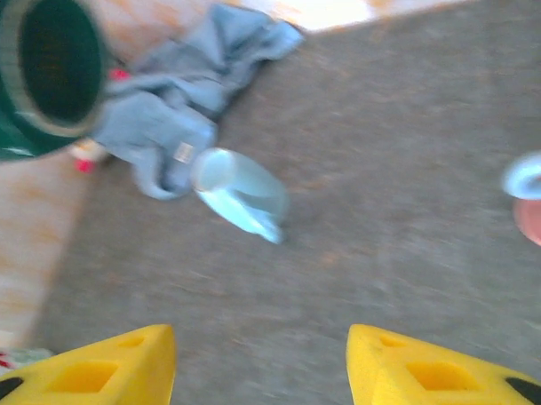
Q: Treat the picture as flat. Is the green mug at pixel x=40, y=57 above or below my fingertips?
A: The green mug at pixel x=40, y=57 appears above the fingertips in the picture.
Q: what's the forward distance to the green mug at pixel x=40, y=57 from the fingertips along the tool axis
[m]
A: I'd say 0.047m.
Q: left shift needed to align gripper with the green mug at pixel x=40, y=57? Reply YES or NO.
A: YES.
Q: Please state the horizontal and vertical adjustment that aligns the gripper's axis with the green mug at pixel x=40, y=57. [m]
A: Move 0.068m left and 0.069m up.
